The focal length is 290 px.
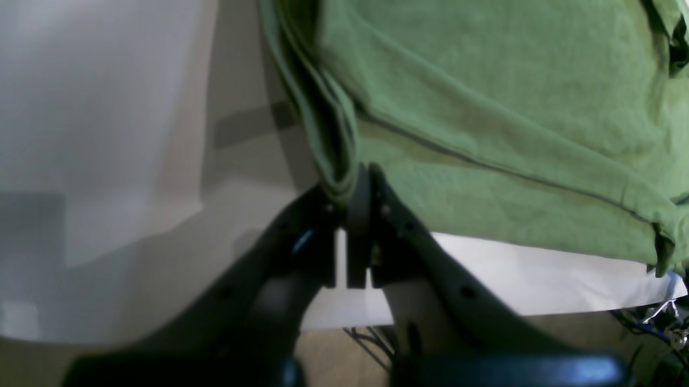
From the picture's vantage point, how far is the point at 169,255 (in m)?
0.121

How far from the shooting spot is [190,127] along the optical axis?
117mm

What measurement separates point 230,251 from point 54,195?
2.53 inches

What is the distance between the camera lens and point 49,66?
96 millimetres

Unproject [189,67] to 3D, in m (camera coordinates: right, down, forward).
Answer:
(-0.063, -0.051, 0.114)

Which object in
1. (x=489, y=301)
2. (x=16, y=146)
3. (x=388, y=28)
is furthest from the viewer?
(x=388, y=28)

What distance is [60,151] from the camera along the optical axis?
101 mm

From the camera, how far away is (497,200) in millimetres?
207

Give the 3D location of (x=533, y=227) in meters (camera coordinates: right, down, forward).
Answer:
(0.151, 0.025, 0.239)

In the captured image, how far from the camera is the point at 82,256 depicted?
109 millimetres

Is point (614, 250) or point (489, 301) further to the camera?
point (614, 250)

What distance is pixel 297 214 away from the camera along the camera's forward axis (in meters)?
0.088

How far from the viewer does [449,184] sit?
177 millimetres

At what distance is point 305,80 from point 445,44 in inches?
3.78

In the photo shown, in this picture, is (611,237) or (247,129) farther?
(611,237)

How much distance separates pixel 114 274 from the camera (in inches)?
4.51

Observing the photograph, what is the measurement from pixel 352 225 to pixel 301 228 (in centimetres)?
1.9

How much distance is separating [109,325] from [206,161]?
7.7 centimetres

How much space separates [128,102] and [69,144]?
25mm

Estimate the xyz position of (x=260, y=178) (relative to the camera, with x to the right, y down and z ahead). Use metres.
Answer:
(-0.040, -0.008, 0.132)

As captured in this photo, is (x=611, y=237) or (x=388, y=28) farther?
(x=611, y=237)

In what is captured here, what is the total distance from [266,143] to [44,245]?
3.48 inches

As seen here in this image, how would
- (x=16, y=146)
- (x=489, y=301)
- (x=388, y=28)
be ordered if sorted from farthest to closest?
(x=388, y=28), (x=16, y=146), (x=489, y=301)
